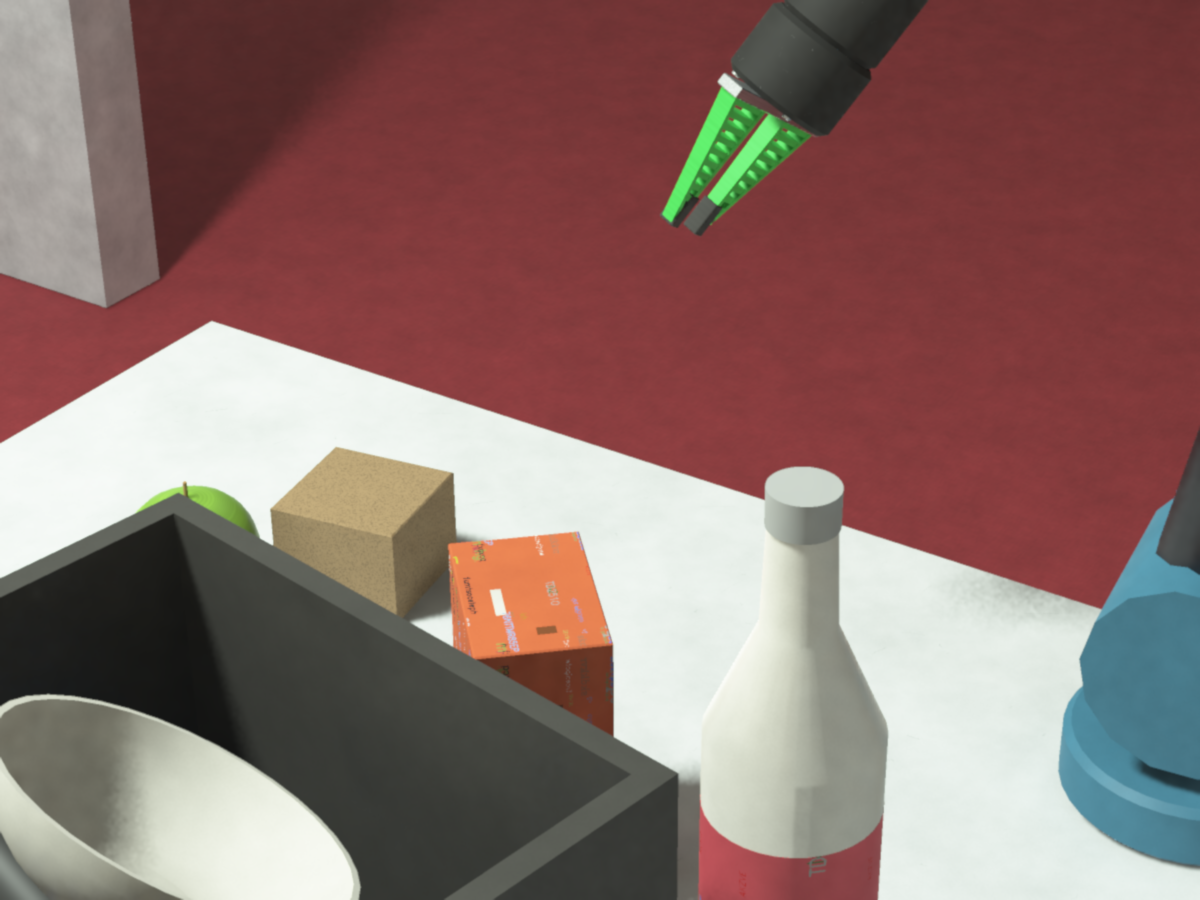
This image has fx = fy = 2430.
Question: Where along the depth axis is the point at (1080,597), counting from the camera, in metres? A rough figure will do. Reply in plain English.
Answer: 2.6 m or so.

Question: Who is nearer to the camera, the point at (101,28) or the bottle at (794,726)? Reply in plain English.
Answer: The bottle at (794,726), I think.

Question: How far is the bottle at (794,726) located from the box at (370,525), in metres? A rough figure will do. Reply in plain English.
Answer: Roughly 0.5 m in a straight line.

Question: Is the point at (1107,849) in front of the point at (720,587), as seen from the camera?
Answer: Yes.

